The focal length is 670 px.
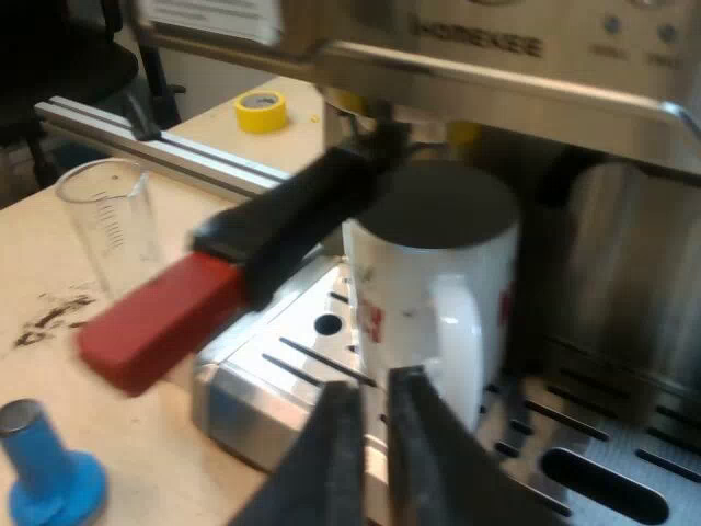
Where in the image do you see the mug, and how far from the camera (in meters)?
[433,274], 0.287 meters

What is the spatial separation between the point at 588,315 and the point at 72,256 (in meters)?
0.41

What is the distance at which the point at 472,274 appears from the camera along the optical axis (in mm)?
287

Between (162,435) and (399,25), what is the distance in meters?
0.30

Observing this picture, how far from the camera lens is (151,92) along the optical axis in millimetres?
976

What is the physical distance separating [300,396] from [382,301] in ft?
0.25

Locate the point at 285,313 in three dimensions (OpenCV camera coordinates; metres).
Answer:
(-0.045, 0.023, 0.399)

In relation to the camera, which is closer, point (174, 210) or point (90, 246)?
point (90, 246)

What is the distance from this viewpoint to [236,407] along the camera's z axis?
35.4cm

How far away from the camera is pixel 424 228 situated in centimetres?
29.4

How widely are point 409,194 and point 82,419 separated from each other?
0.829ft

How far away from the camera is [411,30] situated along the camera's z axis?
0.646 ft

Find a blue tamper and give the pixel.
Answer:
(44,473)

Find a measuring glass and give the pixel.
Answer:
(110, 219)

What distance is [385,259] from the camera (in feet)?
0.96

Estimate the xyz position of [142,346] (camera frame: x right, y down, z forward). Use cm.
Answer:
(-5.8, 1.9, 17.9)

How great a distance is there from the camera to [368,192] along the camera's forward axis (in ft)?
0.84

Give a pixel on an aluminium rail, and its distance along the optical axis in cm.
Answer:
(164,148), 65.0 cm

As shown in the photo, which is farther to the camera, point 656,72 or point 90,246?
point 90,246

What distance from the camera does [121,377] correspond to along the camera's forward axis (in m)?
0.18

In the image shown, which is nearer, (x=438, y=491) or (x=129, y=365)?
(x=438, y=491)

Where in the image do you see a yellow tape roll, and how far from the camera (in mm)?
(261, 110), 718 mm

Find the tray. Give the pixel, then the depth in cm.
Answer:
(290, 378), 35.7 cm
